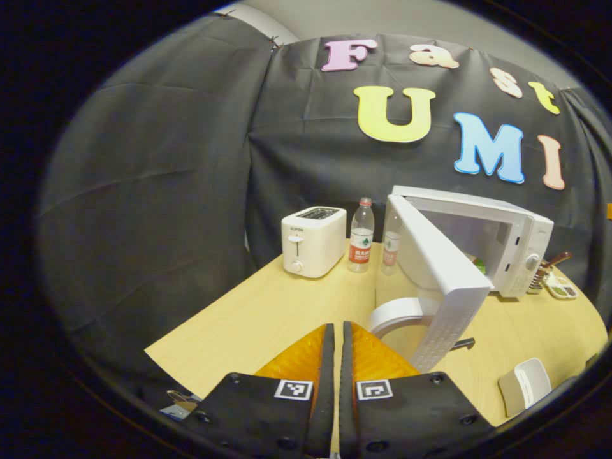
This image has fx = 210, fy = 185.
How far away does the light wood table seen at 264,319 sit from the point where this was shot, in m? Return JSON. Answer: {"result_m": 0.391}
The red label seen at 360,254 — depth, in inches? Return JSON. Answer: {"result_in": 22.3}
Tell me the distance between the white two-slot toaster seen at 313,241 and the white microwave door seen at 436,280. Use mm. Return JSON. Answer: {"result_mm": 394}
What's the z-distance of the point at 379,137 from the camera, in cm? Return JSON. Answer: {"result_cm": 68.3}
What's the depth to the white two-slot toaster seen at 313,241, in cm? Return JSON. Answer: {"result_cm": 50.6}
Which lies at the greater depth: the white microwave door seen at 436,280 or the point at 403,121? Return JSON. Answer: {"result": "point at 403,121"}
